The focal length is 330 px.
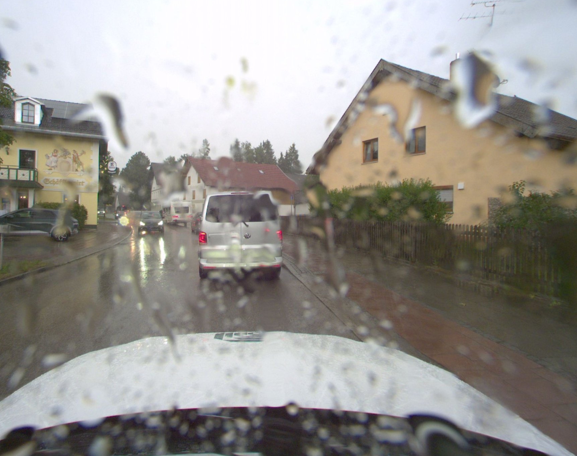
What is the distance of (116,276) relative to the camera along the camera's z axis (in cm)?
743

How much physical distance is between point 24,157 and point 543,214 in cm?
2658

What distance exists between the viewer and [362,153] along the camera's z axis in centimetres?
1810

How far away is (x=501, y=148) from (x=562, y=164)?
2.32 metres

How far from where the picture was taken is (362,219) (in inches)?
454

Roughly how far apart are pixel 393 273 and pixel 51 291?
23.0 meters

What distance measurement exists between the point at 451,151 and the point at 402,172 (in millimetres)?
2332

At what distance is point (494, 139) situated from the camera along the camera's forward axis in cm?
1291

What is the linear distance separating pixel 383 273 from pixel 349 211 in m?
5.09

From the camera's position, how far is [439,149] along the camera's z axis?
14.6 metres

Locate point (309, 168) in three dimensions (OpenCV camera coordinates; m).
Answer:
(1.17, -3.75, 20.95)

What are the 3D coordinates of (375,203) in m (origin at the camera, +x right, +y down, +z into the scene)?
(2.67, -0.78, 10.87)

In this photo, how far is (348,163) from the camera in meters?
19.0

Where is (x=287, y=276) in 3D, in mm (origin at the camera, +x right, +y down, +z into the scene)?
(-65, 985, 6853)

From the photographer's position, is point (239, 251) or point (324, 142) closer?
point (239, 251)

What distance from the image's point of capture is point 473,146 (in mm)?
13507

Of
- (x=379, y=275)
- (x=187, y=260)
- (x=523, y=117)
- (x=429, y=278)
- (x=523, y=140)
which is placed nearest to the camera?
(x=187, y=260)

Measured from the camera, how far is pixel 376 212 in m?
10.6

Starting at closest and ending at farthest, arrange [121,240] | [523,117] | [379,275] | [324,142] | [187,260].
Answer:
1. [187,260]
2. [379,275]
3. [523,117]
4. [121,240]
5. [324,142]

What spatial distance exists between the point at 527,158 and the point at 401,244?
20.4 feet

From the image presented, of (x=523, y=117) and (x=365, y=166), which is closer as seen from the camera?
(x=523, y=117)

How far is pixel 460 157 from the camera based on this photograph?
1394cm

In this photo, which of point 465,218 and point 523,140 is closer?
point 523,140
